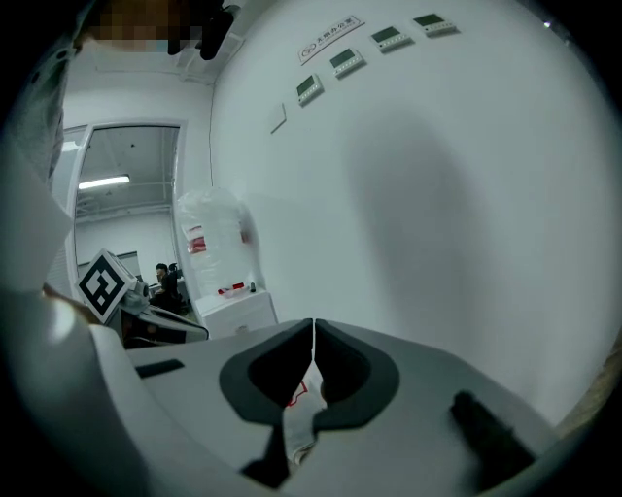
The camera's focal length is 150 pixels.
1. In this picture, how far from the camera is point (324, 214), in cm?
36.8
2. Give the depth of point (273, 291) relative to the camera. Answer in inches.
23.5
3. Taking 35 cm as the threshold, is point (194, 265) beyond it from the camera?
yes
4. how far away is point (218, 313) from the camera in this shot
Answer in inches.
17.8
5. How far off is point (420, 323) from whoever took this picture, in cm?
25.1
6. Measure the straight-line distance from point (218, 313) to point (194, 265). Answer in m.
0.227
